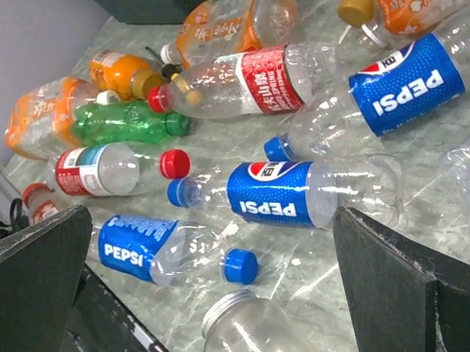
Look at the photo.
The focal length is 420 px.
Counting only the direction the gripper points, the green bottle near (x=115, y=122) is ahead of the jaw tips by 0.291m.
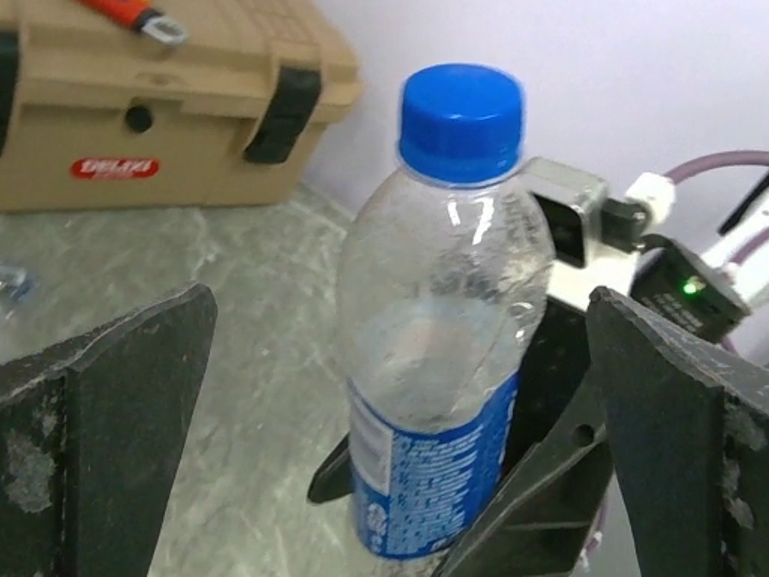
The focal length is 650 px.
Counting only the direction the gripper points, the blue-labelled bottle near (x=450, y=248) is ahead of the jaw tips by 0.016m.
